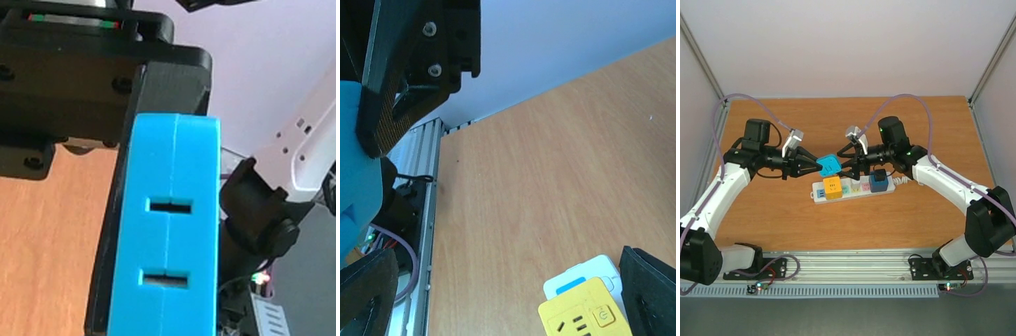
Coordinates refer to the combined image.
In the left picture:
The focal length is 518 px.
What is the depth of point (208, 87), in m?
0.151
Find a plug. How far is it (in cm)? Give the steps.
Location: (158, 302)
Edge pixels: (112, 286), (217, 293)
Apparent size = sqrt((217 - 112)^2 + (293 - 286)^2) = 105 px
True size ≈ 1.6 cm
Depth = focal length * true size / apparent size = 518 * 1.6 / 105 = 7.9 cm
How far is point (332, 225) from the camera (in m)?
0.850
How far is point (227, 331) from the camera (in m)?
0.526
